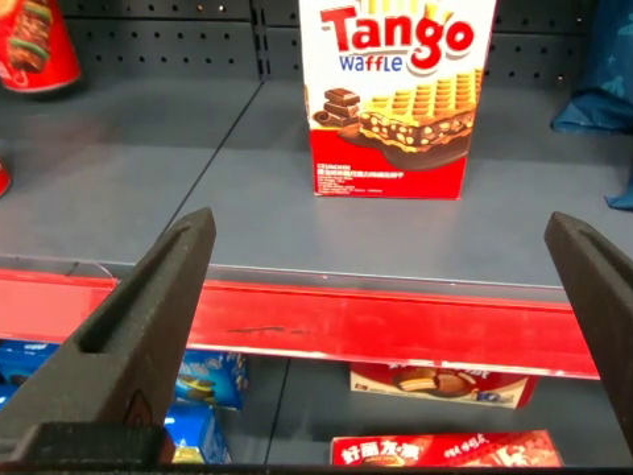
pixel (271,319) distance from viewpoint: 25 cm.
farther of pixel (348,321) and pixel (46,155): Pixel (46,155).
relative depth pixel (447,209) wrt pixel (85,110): -14 cm.
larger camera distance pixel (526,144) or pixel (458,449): Pixel (458,449).
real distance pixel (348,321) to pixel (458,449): 33 cm.
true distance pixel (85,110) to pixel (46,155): 9 cm.
